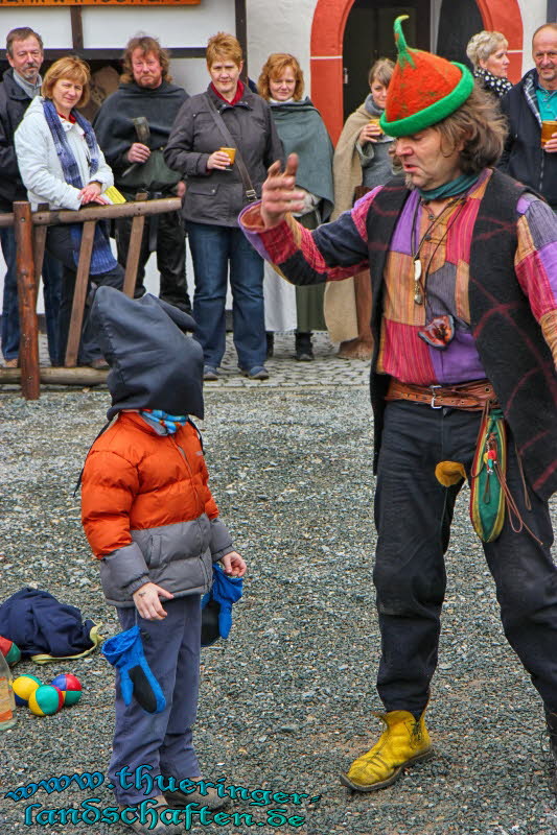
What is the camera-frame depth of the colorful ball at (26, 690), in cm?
753.9
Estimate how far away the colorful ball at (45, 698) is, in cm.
738.3
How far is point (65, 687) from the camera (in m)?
7.52
